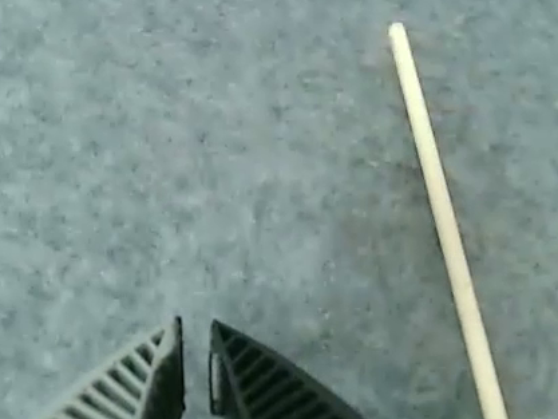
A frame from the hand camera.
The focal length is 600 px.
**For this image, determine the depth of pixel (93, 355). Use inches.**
6.2 inches.

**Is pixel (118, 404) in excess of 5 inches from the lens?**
No.

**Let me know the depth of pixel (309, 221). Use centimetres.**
18.1 centimetres.

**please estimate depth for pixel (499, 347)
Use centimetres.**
17.7 centimetres.

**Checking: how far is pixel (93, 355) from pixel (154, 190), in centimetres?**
5.0 centimetres.

